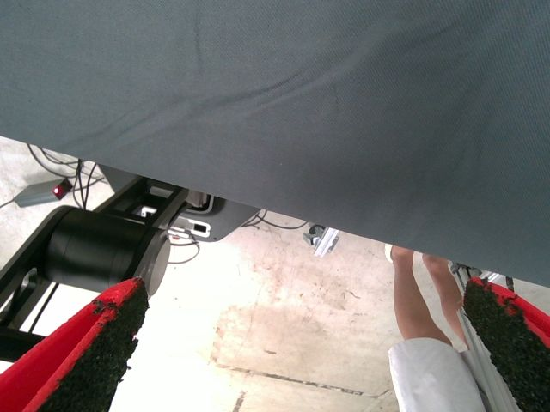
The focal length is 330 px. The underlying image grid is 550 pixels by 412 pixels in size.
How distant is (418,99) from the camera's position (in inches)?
6.82

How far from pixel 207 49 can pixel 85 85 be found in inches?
2.97

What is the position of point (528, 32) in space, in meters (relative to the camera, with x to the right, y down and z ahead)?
(0.114, -0.082, 0.149)

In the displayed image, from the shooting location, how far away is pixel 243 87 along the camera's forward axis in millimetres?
178

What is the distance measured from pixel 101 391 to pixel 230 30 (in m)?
0.16

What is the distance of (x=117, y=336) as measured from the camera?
7.6 cm

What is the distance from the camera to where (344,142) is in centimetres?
19.3

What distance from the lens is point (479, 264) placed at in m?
0.24

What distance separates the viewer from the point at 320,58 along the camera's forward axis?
0.542 ft

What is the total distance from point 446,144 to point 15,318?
1.692ft

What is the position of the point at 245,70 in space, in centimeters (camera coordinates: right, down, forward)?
(-1.7, -7.4, 17.2)

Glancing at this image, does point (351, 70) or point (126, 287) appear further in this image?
point (351, 70)

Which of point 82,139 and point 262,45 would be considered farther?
point 82,139

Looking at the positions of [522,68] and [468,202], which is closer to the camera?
[522,68]

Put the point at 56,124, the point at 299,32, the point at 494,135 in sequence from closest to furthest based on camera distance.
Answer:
the point at 299,32
the point at 494,135
the point at 56,124

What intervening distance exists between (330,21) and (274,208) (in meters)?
0.12

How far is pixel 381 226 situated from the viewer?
0.23 metres

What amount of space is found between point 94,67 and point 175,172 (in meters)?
0.07

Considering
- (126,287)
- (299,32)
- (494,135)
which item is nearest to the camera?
(126,287)

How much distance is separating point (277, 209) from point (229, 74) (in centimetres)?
9.4

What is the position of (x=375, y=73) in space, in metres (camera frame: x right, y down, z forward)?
(0.050, -0.070, 0.167)

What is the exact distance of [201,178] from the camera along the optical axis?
0.22m

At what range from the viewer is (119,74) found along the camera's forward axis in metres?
0.18
